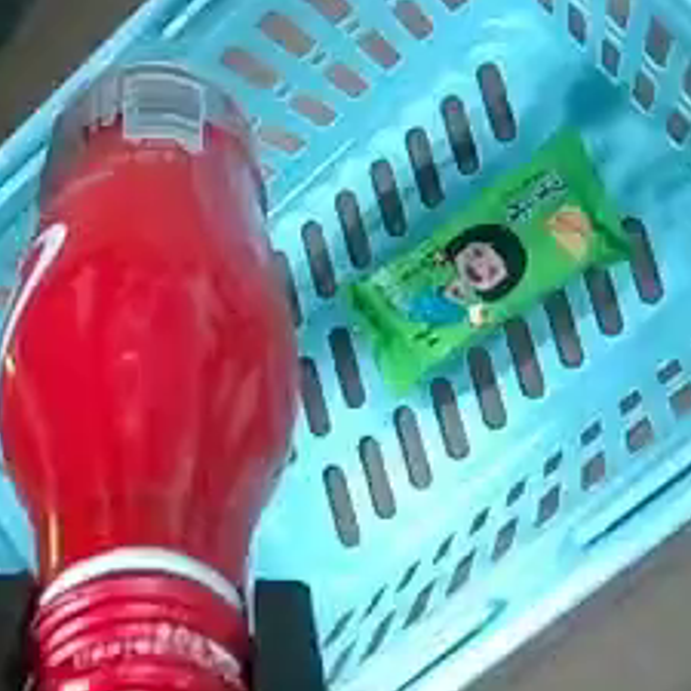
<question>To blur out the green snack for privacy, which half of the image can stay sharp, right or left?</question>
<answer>left</answer>
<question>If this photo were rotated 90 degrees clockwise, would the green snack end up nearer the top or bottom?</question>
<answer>bottom</answer>
